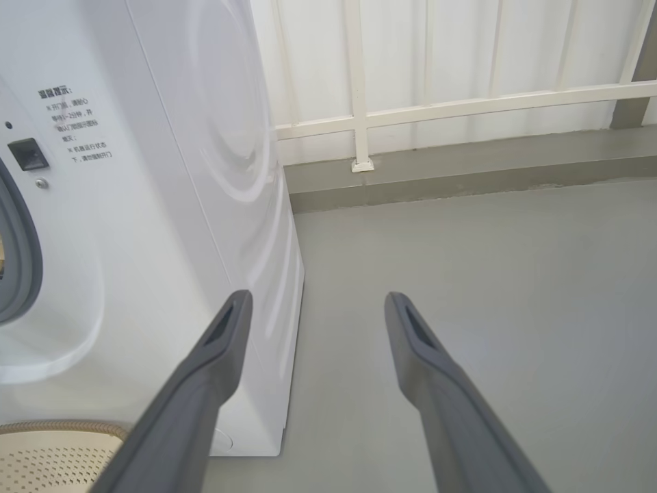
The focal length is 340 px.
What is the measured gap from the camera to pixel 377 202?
94.8 cm

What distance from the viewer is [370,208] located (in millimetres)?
953

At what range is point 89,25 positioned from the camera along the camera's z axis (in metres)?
0.164

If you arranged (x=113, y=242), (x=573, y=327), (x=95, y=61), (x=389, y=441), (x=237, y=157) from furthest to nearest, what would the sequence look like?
(x=573, y=327)
(x=389, y=441)
(x=237, y=157)
(x=113, y=242)
(x=95, y=61)

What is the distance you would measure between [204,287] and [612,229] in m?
0.846

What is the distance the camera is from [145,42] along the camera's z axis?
20.9 cm

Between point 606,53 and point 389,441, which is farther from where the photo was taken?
point 606,53

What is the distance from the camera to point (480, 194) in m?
0.932

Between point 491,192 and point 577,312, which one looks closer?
point 577,312

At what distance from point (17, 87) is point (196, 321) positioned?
19.9cm

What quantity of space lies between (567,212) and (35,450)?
42.49 inches

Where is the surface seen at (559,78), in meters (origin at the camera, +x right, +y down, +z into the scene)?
(0.623, -0.453, 0.905)

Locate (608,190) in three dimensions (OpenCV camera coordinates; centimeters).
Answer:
(70.3, -14.2, 85.3)

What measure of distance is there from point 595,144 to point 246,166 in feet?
3.375

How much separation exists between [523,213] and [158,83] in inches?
33.24

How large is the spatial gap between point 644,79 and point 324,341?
1.107 m

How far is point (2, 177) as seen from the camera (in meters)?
0.226

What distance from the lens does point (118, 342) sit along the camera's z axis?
295mm

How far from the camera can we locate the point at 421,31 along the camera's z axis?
84.2 centimetres

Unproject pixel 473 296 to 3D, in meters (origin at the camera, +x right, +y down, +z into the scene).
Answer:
(0.266, 0.091, 0.626)

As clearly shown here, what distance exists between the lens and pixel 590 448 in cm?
39.5

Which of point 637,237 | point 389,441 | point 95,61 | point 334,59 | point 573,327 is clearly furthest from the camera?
point 334,59

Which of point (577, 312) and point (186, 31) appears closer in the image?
point (186, 31)
